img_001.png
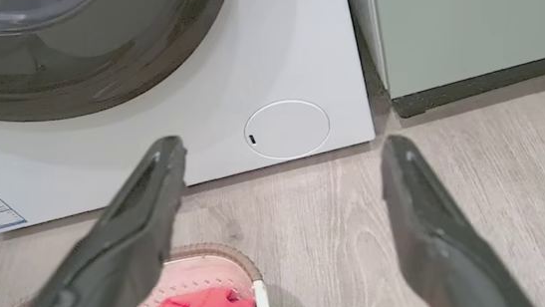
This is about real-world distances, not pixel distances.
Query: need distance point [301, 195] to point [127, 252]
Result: distance from point [301, 195] to point [127, 252] is roughly 619 mm
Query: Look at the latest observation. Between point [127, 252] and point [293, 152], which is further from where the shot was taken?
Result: Measured from the camera, the farther of point [293, 152] and point [127, 252] is point [293, 152].
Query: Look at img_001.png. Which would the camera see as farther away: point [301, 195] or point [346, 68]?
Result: Between point [346, 68] and point [301, 195], the one that lies farther from the camera is point [301, 195].
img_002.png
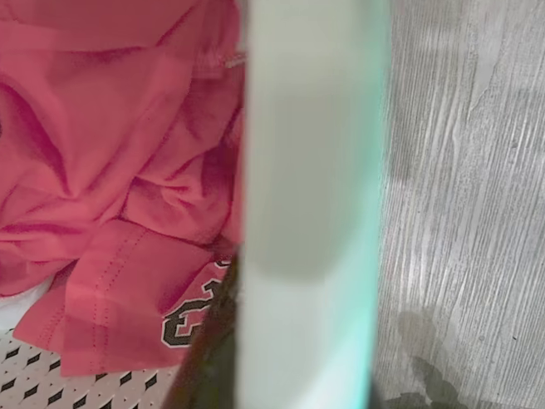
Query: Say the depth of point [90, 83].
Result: Point [90, 83] has a depth from the camera of 139 mm.
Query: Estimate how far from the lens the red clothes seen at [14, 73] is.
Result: The red clothes seen at [14, 73] are at a depth of 135 mm.
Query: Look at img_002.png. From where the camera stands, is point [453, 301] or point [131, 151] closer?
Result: Measured from the camera, the closer of point [453, 301] and point [131, 151] is point [131, 151].
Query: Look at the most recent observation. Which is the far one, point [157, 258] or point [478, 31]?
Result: Out of point [157, 258] and point [478, 31], the one further from the camera is point [478, 31].
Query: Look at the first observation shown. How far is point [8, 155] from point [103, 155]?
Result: A straight line from point [8, 155] to point [103, 155] would be 121 mm long.
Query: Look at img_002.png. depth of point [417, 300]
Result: Relative to the camera, point [417, 300] sits at a depth of 352 mm.
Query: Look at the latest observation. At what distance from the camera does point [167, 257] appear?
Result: In camera coordinates, point [167, 257] has a depth of 180 mm.
